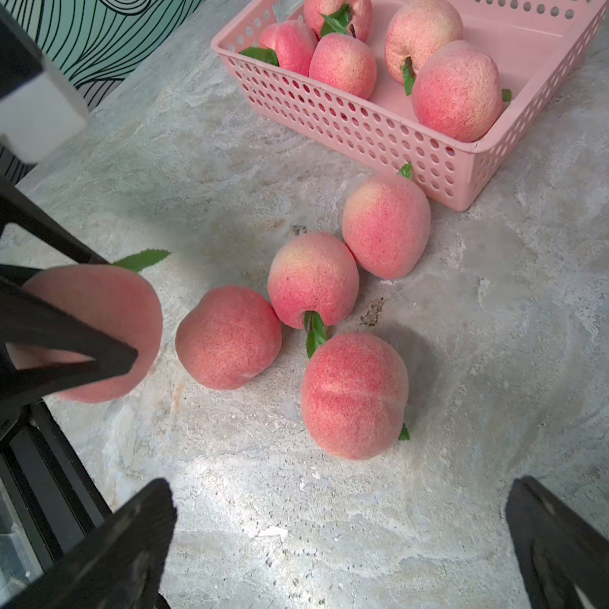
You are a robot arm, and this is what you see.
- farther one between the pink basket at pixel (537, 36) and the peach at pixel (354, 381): the pink basket
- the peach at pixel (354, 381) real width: 69 millimeters
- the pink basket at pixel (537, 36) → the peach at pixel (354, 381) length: 412 millimeters
